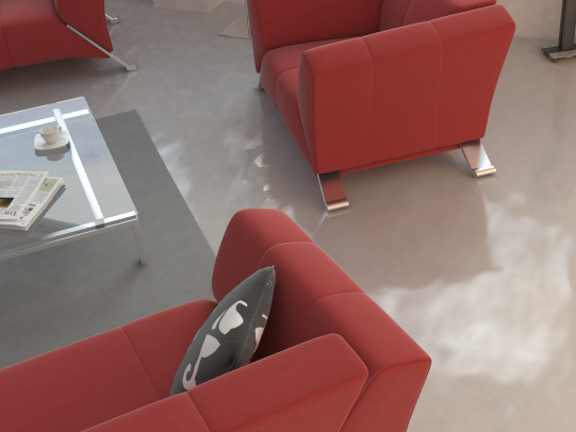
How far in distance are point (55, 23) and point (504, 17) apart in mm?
2464

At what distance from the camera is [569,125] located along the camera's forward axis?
460 centimetres

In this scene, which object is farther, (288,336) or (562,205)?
(562,205)

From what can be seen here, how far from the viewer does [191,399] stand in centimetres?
229

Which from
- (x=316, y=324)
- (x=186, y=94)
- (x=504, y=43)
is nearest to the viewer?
(x=316, y=324)

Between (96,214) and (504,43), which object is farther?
(504,43)

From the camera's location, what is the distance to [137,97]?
5172 mm

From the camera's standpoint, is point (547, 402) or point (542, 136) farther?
point (542, 136)

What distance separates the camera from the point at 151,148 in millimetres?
4704

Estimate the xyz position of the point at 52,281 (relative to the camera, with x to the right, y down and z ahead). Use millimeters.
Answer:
(-947, 266, 3885)

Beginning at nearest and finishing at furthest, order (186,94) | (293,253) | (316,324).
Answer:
(316,324)
(293,253)
(186,94)

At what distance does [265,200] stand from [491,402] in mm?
1533

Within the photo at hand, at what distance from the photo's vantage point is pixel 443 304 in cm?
358

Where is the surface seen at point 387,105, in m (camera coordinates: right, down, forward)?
(0.43, -0.47, 4.05)

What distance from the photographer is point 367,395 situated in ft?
7.73

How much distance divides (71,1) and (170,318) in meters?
2.65

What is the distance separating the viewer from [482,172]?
426 cm

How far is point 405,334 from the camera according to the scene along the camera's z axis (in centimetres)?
245

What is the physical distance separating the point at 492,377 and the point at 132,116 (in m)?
2.54

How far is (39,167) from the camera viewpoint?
4074 mm

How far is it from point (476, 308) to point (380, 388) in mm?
1296

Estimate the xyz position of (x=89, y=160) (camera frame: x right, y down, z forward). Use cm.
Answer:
(-84, -24, 409)

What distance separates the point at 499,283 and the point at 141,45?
2.97m
